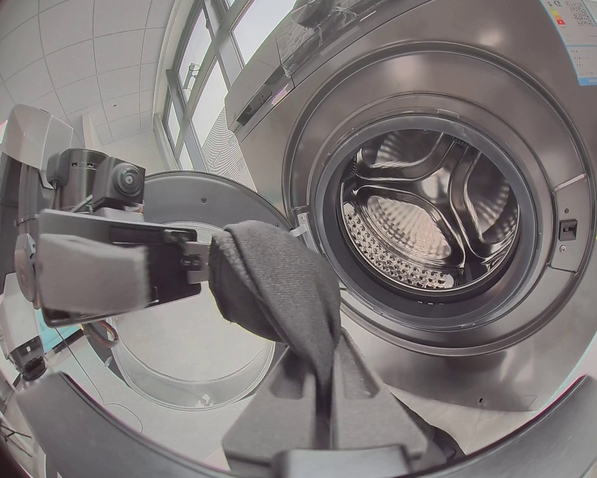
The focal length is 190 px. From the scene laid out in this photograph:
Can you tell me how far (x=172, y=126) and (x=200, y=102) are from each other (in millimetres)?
1532

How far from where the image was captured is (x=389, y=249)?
1.442 ft

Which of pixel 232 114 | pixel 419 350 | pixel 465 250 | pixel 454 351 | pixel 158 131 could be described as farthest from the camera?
pixel 158 131

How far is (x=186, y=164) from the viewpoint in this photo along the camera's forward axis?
113.28 inches

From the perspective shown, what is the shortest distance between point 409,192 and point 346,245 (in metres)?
0.248

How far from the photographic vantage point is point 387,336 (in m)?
0.335

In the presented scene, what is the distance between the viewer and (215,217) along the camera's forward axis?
0.959ft

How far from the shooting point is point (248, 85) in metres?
0.275

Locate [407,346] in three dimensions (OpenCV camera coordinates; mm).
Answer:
(200, 210, 303)

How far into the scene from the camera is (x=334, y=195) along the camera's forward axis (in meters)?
0.319

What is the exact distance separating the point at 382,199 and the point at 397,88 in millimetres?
407

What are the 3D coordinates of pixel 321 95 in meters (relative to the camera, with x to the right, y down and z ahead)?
(0.026, -0.185, 0.208)

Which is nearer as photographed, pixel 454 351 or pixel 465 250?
pixel 454 351

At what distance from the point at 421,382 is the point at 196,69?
2.772m

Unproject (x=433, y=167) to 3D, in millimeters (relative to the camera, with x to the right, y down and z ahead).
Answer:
(315, -167, 364)

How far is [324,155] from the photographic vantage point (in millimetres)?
255

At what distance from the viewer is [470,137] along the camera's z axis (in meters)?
0.121

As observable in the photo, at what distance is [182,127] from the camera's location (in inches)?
84.05

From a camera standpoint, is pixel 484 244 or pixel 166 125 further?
pixel 166 125

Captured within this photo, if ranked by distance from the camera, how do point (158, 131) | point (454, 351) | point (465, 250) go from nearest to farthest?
point (454, 351) → point (465, 250) → point (158, 131)

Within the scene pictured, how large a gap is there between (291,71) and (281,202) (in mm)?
230

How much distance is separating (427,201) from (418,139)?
159 mm

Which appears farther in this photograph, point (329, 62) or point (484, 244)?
point (484, 244)
